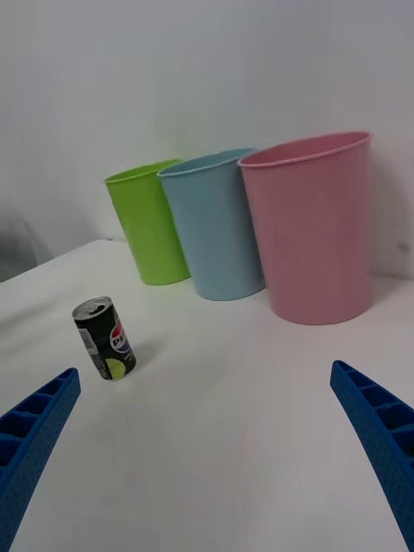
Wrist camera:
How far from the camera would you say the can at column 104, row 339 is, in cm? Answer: 43.0 centimetres
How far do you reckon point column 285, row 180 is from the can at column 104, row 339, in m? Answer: 0.289 metres
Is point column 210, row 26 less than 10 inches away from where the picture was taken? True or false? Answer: false
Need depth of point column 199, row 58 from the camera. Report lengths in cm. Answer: 57.1 centimetres
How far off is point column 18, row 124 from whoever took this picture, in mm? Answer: 1144 millimetres
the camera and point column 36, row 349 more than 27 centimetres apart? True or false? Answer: true
